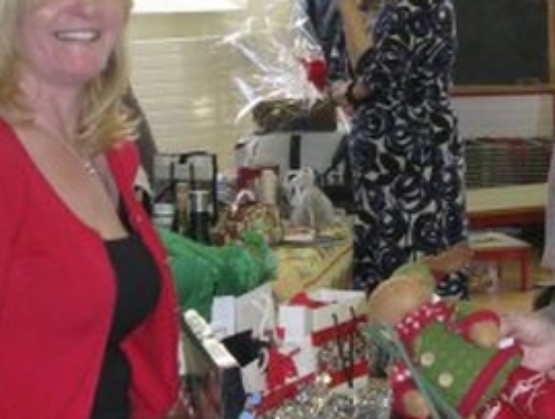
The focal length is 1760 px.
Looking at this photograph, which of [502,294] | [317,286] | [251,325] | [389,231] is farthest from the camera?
[502,294]

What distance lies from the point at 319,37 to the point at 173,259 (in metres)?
3.39

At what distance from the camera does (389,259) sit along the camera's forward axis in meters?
5.26

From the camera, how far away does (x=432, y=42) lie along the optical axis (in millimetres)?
5124

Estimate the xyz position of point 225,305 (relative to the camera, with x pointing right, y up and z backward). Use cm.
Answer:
(-9, -16, -288)

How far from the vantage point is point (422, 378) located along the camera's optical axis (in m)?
1.82

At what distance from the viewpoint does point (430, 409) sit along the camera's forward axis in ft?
6.21

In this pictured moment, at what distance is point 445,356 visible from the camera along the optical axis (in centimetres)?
180

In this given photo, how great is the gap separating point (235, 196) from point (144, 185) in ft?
2.08

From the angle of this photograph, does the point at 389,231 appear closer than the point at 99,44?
No

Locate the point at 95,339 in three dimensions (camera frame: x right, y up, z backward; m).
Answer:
(-0.18, -0.13, -1.78)

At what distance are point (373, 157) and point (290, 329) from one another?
2.28m

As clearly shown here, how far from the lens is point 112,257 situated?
6.01 feet

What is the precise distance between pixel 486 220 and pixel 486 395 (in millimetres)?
6542

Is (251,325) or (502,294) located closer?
(251,325)

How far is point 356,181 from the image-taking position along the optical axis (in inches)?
207

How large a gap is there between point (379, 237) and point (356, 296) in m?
2.05

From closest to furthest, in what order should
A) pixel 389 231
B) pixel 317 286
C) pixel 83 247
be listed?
pixel 83 247 < pixel 317 286 < pixel 389 231

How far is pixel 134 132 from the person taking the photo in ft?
6.74

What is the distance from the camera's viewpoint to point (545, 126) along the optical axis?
8.75 m

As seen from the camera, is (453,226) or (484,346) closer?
(484,346)

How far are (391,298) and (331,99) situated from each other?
3546 millimetres

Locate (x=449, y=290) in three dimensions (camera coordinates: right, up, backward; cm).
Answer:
(48, -23, -494)
